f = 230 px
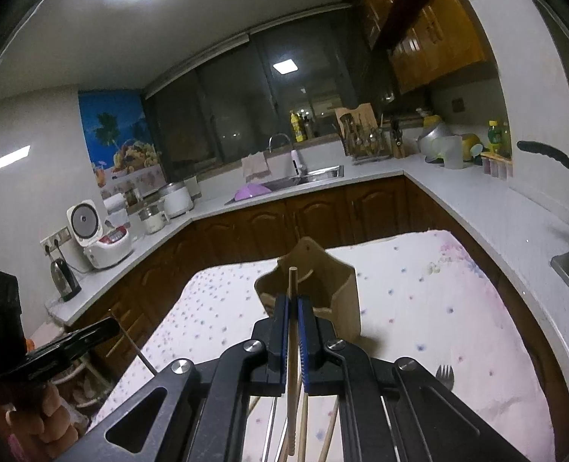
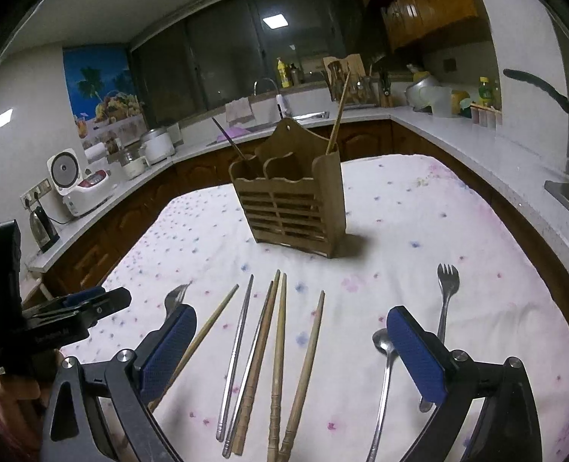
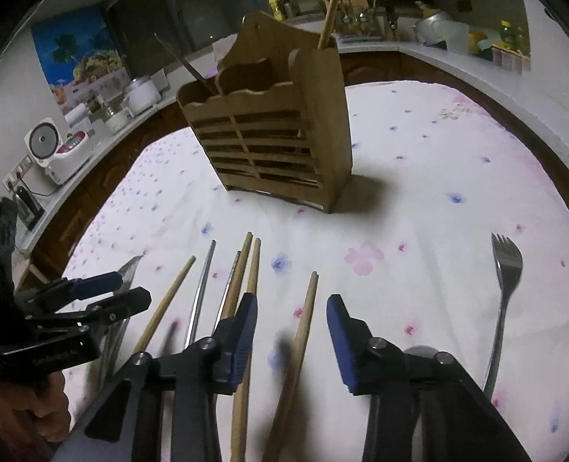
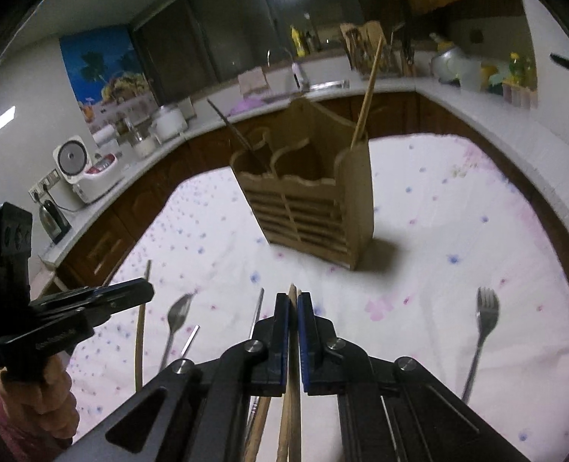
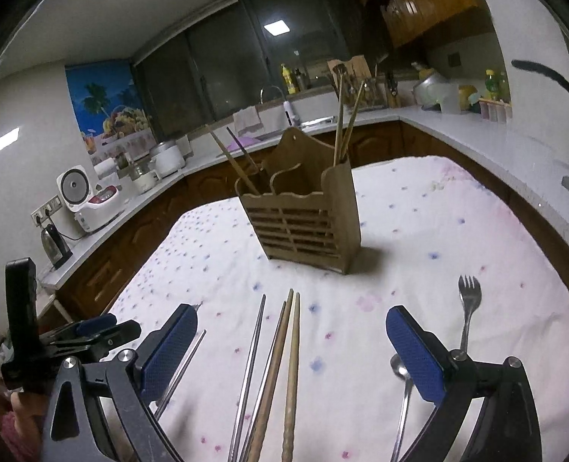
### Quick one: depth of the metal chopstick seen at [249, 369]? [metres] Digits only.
0.21

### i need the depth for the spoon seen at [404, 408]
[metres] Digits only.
0.13

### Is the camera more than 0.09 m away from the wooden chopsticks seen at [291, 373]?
Yes

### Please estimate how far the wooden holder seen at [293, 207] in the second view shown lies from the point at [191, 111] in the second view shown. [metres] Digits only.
2.16

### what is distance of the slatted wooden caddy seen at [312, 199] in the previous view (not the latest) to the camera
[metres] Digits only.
0.22

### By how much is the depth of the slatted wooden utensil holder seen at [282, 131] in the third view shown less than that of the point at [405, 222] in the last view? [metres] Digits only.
0.17

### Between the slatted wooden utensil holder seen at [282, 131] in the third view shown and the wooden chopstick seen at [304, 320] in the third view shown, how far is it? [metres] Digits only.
0.14

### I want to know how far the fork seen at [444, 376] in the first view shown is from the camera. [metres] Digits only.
0.22

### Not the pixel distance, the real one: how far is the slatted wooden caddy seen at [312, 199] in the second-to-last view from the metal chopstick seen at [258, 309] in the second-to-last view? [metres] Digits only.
0.14

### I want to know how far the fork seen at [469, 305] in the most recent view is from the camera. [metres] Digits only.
0.18

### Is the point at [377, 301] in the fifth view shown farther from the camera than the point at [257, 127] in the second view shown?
No

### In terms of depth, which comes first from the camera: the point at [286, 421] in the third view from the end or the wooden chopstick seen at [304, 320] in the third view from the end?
point at [286, 421] in the third view from the end

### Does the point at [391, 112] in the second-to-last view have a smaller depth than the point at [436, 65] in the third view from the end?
No

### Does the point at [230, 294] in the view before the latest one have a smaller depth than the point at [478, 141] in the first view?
Yes

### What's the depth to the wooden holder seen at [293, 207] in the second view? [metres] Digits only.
0.30

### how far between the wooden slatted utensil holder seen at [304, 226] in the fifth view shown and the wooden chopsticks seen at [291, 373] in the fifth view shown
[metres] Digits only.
0.17

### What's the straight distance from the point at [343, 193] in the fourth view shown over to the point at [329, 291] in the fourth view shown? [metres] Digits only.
0.11

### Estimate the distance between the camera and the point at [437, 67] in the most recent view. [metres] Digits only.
1.14

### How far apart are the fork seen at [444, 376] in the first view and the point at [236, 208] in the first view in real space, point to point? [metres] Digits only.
1.40

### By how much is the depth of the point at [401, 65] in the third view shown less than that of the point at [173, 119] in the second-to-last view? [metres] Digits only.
0.69

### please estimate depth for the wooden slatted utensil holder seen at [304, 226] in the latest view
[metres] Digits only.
0.29

